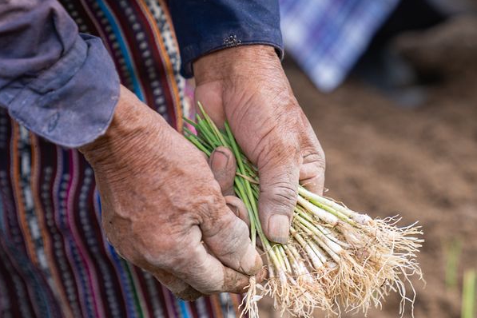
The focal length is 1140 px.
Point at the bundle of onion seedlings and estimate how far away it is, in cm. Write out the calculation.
Position in the image: (319, 248)
Edges: (184, 132), (403, 309)
Apparent size = sqrt((403 - 184)**2 + (309 - 132)**2) = 282 px
Actual size ~ 18.0 cm
Depth = focal length * actual size / apparent size = 1140 * 18.0 / 282 = 72.8 cm
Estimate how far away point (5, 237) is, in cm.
81.4
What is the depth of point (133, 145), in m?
0.641
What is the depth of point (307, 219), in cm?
73.2
